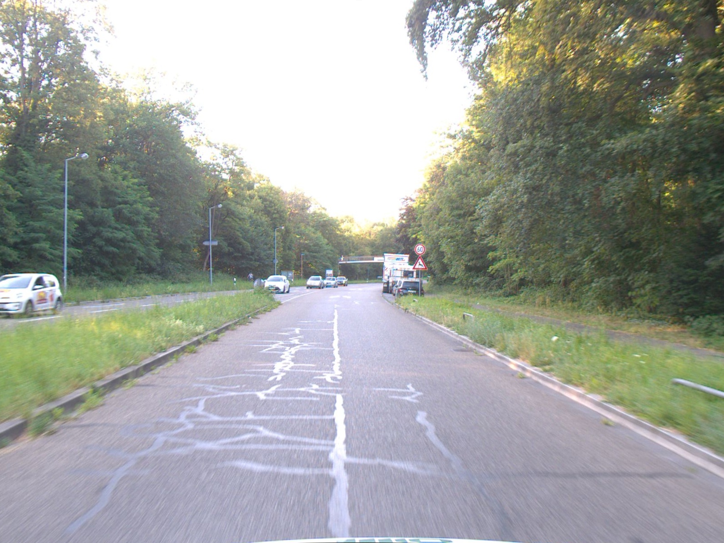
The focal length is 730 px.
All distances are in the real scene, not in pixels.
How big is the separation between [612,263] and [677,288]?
6.28 meters

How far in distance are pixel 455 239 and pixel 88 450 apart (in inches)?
1809

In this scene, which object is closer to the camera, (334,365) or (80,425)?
(80,425)

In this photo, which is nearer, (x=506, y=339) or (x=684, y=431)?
(x=684, y=431)

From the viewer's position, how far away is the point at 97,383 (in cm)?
954

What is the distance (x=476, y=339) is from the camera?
1634cm

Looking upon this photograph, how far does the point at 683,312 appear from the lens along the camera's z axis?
1936cm

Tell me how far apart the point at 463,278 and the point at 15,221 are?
105 ft

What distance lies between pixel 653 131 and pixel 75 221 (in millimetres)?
38420

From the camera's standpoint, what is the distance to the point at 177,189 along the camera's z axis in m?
70.0

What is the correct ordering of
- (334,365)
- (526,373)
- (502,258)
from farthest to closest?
(502,258)
(334,365)
(526,373)

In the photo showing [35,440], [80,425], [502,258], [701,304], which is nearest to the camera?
[35,440]

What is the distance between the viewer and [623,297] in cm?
2736

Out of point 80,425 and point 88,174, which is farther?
point 88,174

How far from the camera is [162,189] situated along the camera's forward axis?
216ft

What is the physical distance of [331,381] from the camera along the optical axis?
35.7ft

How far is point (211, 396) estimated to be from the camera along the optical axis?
9.40 meters

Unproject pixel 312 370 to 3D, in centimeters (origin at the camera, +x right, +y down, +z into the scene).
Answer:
(-82, 158, 1215)

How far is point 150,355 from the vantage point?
12.2 m

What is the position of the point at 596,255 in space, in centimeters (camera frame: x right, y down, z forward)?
(831, -54, 2595)

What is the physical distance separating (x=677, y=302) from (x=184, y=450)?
16.5 meters

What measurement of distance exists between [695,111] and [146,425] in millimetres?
14612

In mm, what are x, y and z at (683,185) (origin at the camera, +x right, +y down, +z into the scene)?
(7518, -1910, 17113)
